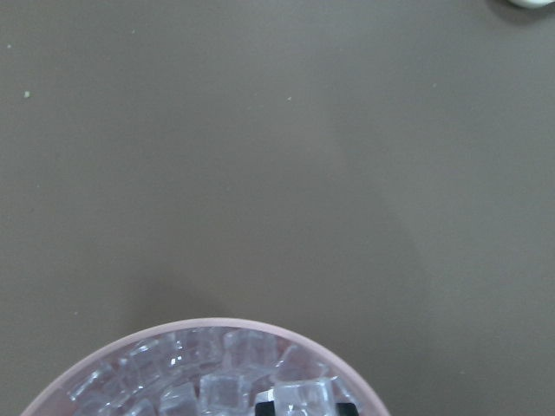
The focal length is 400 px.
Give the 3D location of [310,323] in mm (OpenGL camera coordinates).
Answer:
(23, -79, -282)

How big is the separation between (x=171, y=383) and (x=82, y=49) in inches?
8.71

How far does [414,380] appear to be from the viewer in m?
0.289

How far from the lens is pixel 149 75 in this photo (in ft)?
0.906

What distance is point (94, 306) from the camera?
26.4cm

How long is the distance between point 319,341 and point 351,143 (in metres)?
0.143

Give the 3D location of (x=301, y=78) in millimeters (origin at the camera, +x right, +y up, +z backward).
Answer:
(17, 95, -290)

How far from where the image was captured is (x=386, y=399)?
0.286 m

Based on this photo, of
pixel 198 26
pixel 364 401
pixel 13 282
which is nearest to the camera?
pixel 364 401

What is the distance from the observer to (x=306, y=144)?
0.946ft

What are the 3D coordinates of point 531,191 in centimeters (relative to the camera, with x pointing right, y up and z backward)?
(19.5, 1.5, -30.9)

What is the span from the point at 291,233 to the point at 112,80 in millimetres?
161

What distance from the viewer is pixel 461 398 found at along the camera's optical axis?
0.293m

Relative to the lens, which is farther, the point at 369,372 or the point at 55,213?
the point at 369,372

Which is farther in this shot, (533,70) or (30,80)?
(533,70)

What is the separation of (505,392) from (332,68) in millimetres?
272

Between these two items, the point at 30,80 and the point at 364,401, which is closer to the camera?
the point at 364,401

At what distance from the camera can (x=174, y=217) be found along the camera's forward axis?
0.897 feet

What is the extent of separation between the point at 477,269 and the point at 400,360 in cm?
8.9

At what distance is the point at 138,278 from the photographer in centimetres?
26.8

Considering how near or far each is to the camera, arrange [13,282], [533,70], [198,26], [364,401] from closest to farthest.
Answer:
[364,401]
[13,282]
[198,26]
[533,70]

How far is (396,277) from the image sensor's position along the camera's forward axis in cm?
29.2

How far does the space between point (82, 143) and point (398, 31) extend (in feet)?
0.786
